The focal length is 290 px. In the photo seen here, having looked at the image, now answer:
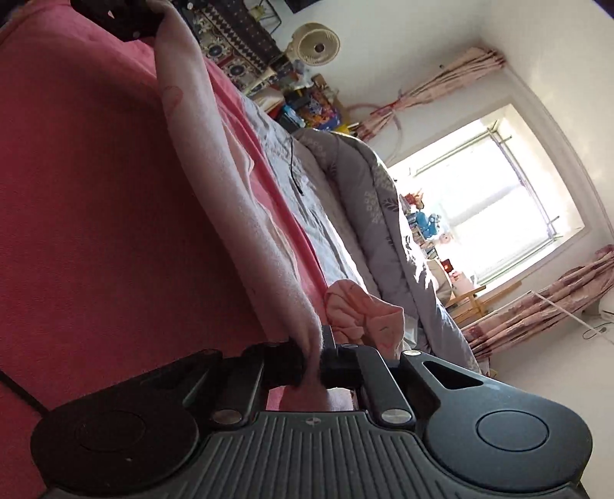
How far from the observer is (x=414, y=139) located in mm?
2363

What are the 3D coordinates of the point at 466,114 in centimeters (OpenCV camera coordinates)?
(144.5, -141.5, 216.2)

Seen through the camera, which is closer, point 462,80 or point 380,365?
point 380,365

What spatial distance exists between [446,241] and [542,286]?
3.961 ft

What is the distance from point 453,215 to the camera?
2901mm

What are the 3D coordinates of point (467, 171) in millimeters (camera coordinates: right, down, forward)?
(1762, -1064, 2824)

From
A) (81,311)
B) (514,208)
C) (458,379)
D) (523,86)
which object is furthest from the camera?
(514,208)

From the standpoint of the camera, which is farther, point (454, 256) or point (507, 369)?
point (454, 256)

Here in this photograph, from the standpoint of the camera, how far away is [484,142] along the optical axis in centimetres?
270.4

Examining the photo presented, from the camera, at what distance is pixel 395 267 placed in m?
0.979

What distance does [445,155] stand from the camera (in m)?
2.853

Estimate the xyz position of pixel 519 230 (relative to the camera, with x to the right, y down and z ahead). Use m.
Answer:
(2.276, -0.377, 2.574)

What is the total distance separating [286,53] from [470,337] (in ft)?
7.642

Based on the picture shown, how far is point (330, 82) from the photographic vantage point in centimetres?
211.1

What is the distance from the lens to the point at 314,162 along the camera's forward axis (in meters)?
1.066

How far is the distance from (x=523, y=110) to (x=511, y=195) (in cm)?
100.5

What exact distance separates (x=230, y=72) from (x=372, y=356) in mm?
1725

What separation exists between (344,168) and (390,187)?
195mm

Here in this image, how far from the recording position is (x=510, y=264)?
2574 millimetres

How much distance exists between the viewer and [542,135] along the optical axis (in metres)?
1.884

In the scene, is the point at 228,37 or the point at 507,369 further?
the point at 507,369

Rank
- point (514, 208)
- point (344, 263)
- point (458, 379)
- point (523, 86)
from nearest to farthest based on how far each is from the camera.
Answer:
point (458, 379)
point (344, 263)
point (523, 86)
point (514, 208)

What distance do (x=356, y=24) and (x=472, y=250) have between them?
97.86 inches
